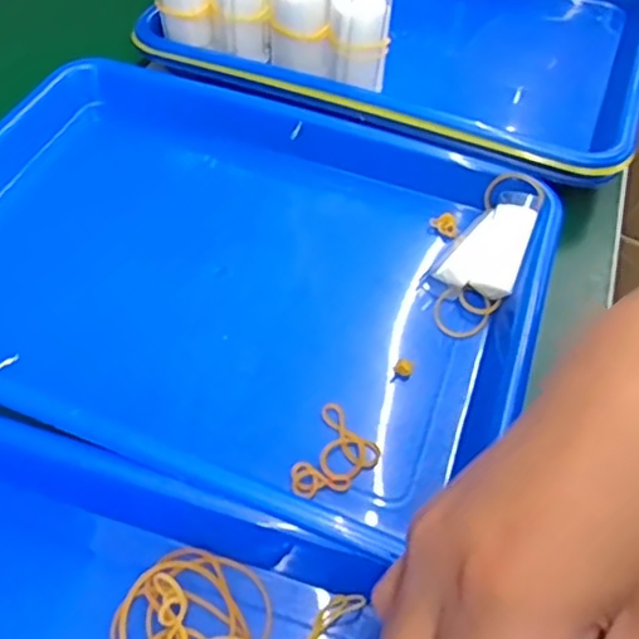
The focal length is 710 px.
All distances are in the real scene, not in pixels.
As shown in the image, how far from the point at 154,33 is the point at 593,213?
308mm

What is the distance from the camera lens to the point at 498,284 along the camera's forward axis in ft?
1.238

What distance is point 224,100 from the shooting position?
447 millimetres

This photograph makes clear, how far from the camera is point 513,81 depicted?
0.632 m

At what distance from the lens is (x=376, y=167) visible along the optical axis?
0.436 metres

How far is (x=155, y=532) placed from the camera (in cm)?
30.1

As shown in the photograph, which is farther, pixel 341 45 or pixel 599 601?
pixel 341 45

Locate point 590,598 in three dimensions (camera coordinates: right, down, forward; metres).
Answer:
(0.061, 0.062, 0.171)

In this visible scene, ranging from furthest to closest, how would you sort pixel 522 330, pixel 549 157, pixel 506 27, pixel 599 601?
pixel 506 27 > pixel 549 157 > pixel 522 330 > pixel 599 601

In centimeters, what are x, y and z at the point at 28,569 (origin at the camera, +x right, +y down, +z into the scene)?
(-12.2, 10.4, 29.5)

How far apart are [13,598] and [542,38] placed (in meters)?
0.556

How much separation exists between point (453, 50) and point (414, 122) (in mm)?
248

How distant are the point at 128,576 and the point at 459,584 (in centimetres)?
16.8

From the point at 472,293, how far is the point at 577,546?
22.3 centimetres

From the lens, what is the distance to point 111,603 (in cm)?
28.9

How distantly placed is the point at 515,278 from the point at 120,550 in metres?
0.233

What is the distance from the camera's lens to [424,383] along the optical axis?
1.174ft

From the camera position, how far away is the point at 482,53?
2.042 feet

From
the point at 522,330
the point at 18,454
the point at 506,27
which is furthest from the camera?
the point at 506,27

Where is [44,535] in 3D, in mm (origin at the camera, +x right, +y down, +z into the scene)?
(-117, 91, 299)

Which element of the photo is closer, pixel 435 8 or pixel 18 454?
pixel 18 454

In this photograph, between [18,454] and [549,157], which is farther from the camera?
[549,157]

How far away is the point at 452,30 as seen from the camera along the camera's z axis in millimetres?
615
